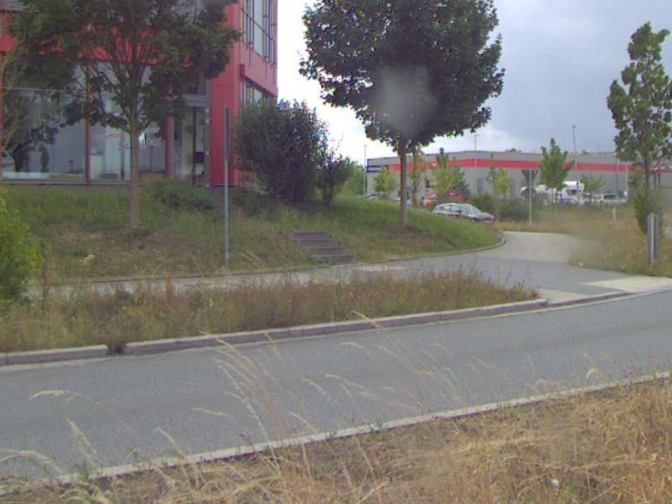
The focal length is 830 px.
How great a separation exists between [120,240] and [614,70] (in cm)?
1507

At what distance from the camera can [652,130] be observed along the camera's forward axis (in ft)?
77.8

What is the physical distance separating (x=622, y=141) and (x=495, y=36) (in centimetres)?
614

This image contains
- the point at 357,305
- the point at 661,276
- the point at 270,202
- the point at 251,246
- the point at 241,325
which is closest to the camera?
the point at 241,325

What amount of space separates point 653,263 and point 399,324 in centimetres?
809

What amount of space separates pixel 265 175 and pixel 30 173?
6521 mm

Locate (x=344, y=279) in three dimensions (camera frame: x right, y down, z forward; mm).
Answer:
(128, 376, 12622)

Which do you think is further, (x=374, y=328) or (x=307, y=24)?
(x=307, y=24)

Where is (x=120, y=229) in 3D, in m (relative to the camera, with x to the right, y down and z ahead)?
(-4.50, -0.45, 17.29)

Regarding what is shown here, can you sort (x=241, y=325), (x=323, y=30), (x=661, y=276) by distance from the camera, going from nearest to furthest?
(x=241, y=325) → (x=661, y=276) → (x=323, y=30)

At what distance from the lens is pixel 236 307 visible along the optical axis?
9.94 metres

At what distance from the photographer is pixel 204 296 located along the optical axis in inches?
393

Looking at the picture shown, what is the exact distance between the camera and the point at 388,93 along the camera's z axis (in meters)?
20.4

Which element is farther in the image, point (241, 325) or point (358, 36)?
point (358, 36)

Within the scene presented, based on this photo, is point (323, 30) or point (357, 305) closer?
point (357, 305)

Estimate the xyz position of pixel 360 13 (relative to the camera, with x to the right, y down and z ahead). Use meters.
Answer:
(0.59, -5.52, 19.79)

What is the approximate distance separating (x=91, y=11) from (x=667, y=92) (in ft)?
53.3

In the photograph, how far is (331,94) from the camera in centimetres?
2082

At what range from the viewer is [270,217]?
2109cm

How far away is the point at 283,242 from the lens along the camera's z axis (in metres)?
18.2

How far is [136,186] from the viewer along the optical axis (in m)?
20.9

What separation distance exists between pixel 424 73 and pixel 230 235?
629 centimetres

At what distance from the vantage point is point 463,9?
20.1m
